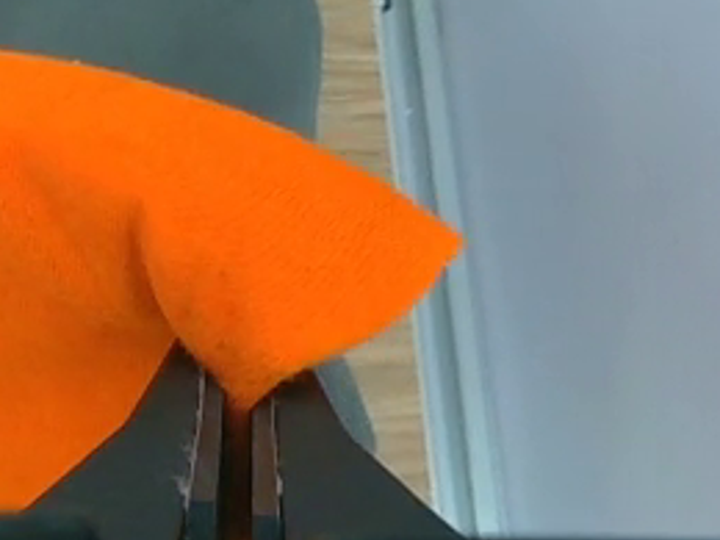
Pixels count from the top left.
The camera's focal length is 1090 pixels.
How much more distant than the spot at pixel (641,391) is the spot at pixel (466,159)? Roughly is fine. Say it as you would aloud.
Three inches.
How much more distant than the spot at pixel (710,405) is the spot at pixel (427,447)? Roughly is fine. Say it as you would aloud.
Two inches.
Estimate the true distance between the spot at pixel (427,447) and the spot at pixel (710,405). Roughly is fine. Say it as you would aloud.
Three inches.
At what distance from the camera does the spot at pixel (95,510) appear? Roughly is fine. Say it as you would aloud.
Three inches.
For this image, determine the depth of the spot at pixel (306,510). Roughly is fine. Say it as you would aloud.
Three inches.
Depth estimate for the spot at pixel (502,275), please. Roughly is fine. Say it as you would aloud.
Fourteen inches.
